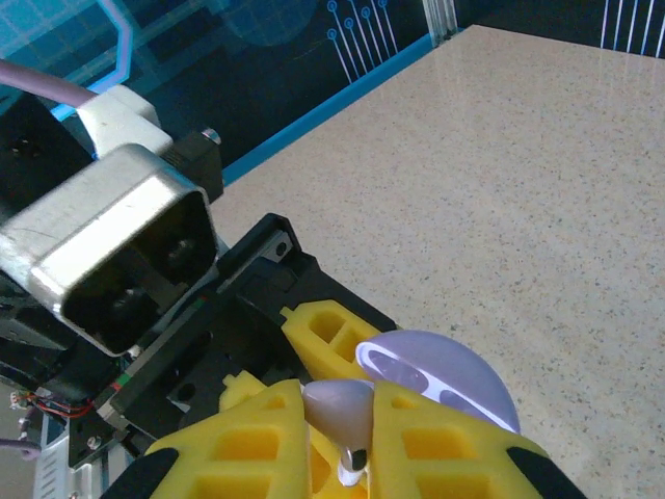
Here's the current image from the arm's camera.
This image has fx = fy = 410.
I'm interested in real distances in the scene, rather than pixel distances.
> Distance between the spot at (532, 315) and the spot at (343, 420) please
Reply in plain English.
The distance from the spot at (532, 315) to the spot at (343, 420) is 32.0 centimetres.
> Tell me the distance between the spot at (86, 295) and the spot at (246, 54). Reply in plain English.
In the real scene, the spot at (86, 295) and the spot at (246, 54) are separated by 68.7 centimetres, point to point.
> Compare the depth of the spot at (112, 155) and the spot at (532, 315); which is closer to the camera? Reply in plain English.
In the comparison between the spot at (112, 155) and the spot at (532, 315), the closer to the camera is the spot at (112, 155).
